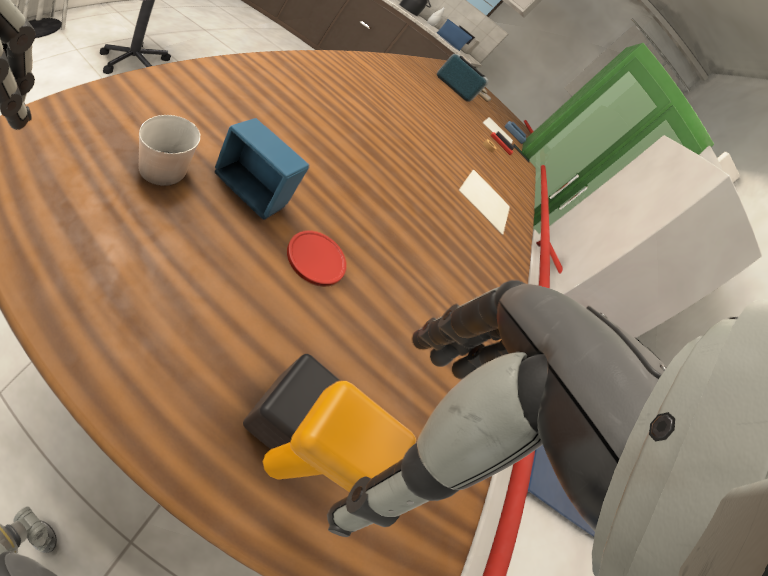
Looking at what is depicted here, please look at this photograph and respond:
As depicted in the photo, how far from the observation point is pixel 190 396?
341mm

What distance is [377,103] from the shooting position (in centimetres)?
106.8

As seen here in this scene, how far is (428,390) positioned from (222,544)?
1.270 ft

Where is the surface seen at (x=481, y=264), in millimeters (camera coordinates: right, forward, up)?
(252, 876, 61)

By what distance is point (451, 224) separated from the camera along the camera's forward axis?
892mm

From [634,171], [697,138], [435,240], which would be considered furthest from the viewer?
[697,138]

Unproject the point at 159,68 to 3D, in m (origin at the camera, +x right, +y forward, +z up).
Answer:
(-0.507, 0.563, 0.496)

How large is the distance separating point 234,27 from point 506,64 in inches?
116.76

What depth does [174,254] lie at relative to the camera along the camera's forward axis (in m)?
0.413

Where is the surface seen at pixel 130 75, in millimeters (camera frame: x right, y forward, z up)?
(-537, 503, 450)

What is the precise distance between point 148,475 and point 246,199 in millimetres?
426

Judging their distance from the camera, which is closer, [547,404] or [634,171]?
[547,404]

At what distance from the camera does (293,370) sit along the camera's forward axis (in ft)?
1.127

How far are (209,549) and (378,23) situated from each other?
3828 millimetres

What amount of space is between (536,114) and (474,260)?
3662 millimetres

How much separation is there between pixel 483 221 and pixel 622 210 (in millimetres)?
651

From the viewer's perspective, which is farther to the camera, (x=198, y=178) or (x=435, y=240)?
(x=435, y=240)

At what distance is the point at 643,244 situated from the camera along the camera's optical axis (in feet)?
2.973

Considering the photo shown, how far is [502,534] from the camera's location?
41.9 centimetres

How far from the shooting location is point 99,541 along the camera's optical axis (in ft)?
1.823

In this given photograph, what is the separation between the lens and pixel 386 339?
1.835ft

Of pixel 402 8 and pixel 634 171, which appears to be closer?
pixel 634 171

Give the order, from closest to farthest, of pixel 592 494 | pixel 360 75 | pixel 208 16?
1. pixel 592 494
2. pixel 360 75
3. pixel 208 16
